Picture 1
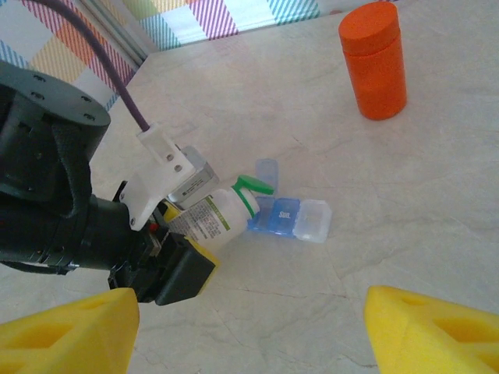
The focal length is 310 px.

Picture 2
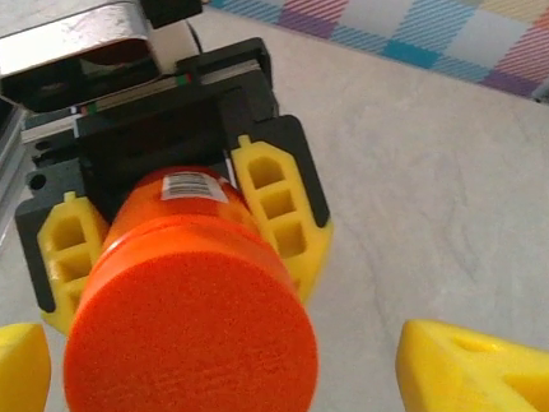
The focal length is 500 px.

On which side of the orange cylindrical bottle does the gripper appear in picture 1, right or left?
left
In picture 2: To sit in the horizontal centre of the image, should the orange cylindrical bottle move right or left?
right
